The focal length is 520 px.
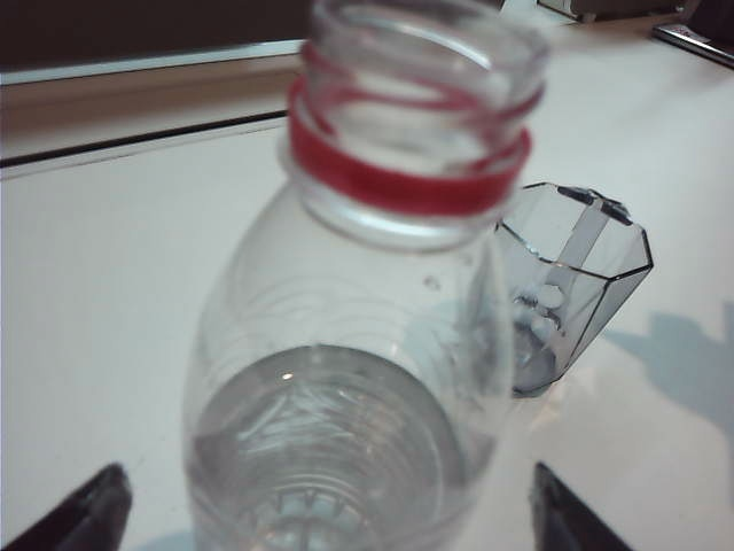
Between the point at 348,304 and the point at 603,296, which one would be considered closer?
the point at 603,296

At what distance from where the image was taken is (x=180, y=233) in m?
0.369

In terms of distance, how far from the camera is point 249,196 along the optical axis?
417 mm

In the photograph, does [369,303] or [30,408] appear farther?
[369,303]

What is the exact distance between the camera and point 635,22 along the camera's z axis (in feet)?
3.722

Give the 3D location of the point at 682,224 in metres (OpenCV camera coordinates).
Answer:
(0.291, -0.050, 0.498)

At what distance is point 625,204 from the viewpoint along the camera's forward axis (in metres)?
0.509

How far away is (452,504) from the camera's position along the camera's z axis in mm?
252

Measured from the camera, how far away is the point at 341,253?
1.254 ft

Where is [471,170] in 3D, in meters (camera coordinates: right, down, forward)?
(0.093, -0.104, 0.510)

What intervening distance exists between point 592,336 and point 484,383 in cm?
6.8

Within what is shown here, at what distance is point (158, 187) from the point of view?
40.6cm

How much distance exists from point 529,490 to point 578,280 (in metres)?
0.105

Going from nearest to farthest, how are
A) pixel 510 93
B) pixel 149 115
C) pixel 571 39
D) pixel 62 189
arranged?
pixel 62 189, pixel 149 115, pixel 510 93, pixel 571 39

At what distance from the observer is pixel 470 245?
418 millimetres

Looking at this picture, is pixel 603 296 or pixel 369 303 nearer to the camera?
pixel 603 296

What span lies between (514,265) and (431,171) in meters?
0.254

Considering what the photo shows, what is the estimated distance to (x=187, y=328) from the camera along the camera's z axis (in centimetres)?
30.6

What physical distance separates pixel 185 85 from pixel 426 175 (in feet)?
0.897

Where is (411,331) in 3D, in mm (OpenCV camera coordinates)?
(22, 35, 334)

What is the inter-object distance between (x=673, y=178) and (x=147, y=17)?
0.575 m

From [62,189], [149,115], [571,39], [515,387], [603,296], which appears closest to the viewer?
[603,296]

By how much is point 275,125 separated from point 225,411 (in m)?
0.330
